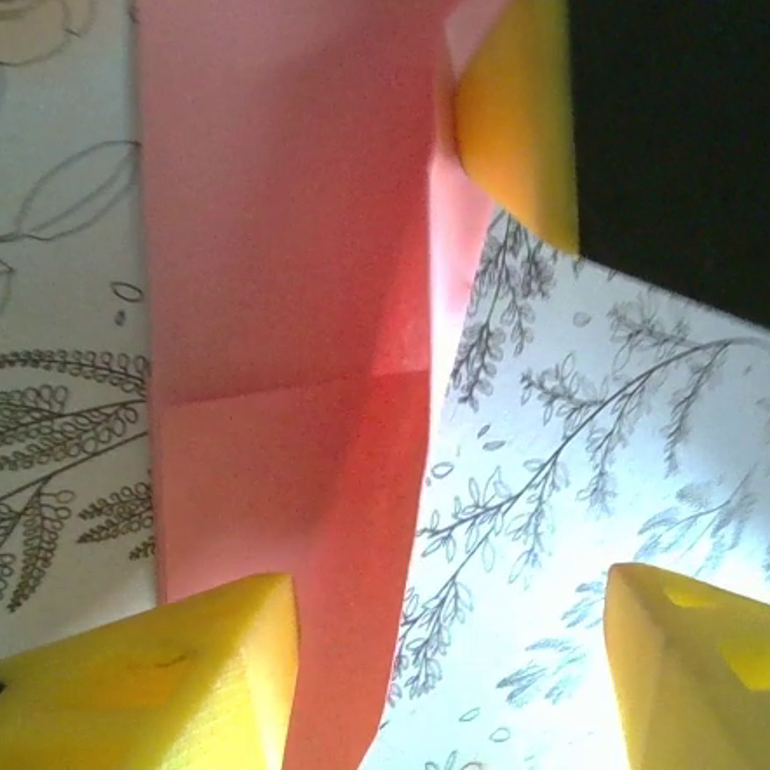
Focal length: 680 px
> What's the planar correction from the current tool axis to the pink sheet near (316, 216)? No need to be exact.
2 centimetres to the left and 4 centimetres up
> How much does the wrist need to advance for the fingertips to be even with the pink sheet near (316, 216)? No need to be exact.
5 centimetres
